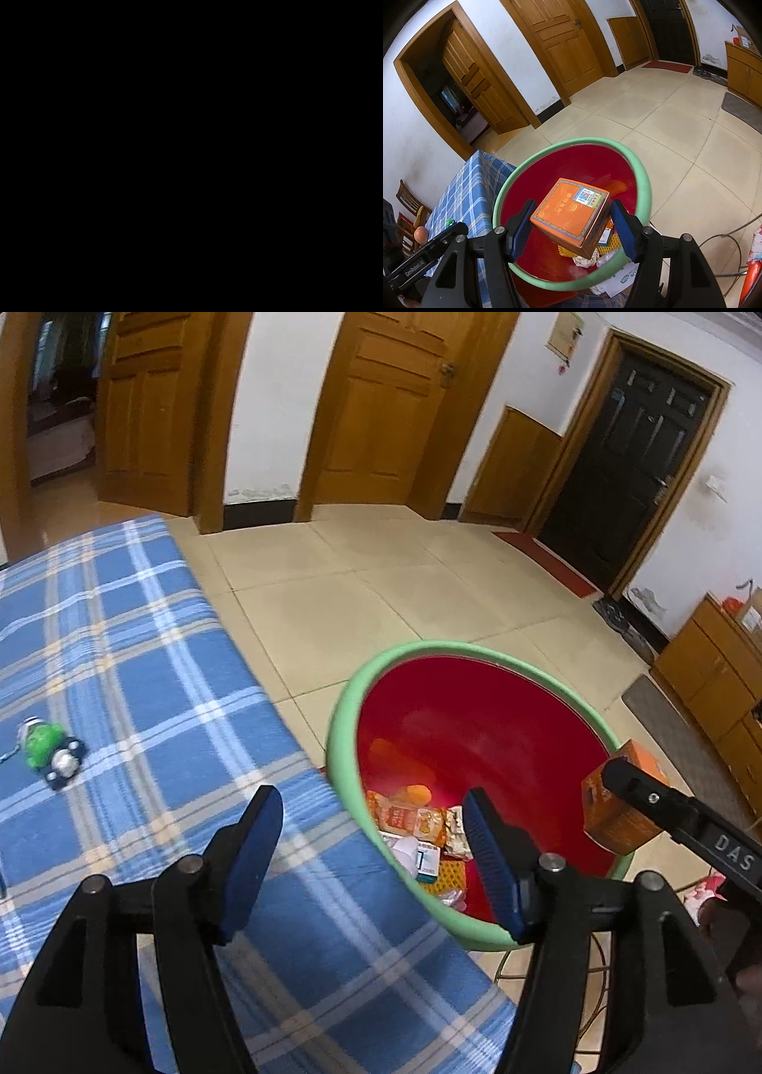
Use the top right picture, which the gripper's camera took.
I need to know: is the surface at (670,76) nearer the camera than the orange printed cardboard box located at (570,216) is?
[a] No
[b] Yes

[a]

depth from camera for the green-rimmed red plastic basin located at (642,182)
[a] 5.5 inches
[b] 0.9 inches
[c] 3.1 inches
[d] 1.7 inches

[a]

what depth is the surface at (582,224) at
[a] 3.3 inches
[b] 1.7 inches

[a]

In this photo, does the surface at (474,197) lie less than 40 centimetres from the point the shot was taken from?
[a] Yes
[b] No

[a]

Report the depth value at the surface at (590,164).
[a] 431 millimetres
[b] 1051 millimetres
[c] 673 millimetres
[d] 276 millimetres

[d]

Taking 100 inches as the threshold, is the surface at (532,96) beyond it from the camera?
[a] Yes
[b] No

[b]

